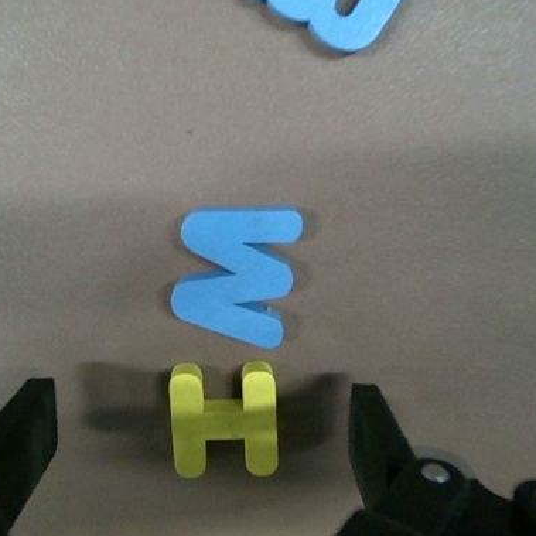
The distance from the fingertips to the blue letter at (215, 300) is 4.1 centimetres.
